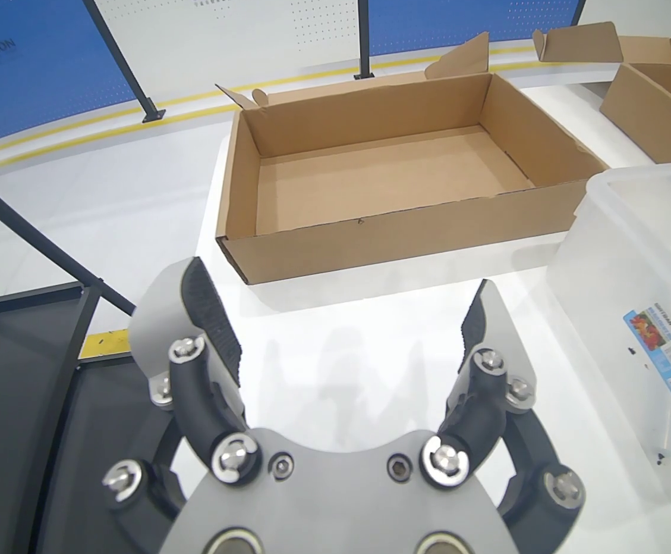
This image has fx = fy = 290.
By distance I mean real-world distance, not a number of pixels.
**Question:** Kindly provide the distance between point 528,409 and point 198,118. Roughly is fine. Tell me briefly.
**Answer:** The distance separating point 528,409 and point 198,118 is roughly 2097 mm.

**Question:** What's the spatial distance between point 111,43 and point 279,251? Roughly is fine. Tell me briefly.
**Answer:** Straight-line distance, point 111,43 to point 279,251: 1935 mm.

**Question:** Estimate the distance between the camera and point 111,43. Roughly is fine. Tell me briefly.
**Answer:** Point 111,43 sits 1284 mm from the camera.

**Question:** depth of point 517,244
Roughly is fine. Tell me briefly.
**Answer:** The image puts point 517,244 at a depth of 264 mm.

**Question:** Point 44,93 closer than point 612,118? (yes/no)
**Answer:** No.

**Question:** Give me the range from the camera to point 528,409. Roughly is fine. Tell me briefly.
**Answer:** Point 528,409 is at a depth of 83 mm.

